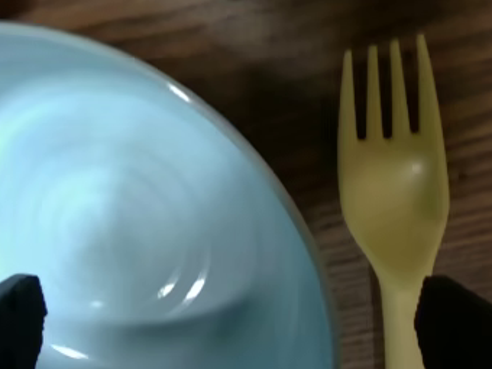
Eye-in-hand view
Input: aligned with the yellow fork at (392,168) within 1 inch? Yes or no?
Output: No
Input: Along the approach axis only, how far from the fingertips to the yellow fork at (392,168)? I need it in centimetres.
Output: 2.7
